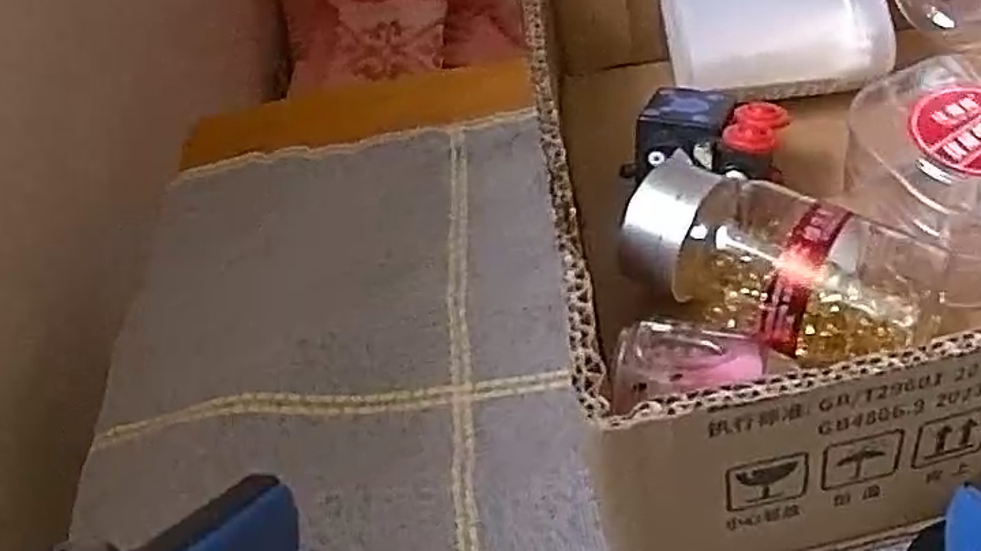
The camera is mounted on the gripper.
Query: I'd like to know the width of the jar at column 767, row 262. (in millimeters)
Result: 43 millimeters
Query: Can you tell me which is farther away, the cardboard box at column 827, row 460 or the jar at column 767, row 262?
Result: the jar
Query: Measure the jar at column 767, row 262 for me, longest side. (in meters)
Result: 0.096 meters
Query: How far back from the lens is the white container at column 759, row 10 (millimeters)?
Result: 382 millimeters
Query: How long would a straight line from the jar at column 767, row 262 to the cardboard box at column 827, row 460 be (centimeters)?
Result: 6.5 centimeters
